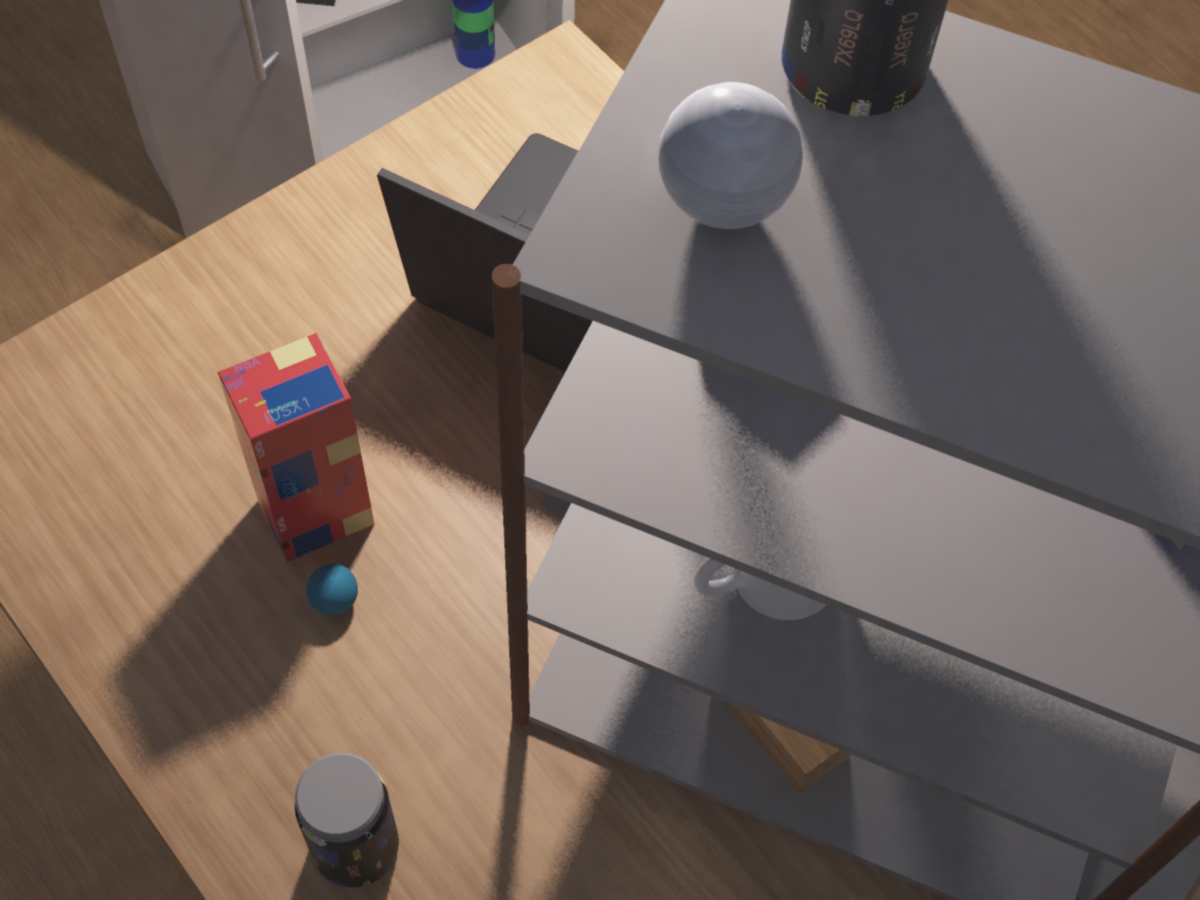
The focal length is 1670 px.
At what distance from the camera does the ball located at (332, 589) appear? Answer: The depth is 1.28 m.
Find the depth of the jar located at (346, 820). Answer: I'd estimate 1.11 m.
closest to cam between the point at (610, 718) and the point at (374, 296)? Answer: The point at (610, 718), it seems.
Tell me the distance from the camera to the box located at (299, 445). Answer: The box located at (299, 445) sits about 1.20 m away.
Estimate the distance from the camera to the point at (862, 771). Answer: 1.24 m, roughly.
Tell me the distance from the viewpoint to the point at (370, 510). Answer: The camera is 1.33 m from the point at (370, 510).
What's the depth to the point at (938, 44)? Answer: I'd estimate 0.86 m.
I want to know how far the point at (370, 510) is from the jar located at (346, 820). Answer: ~0.30 m
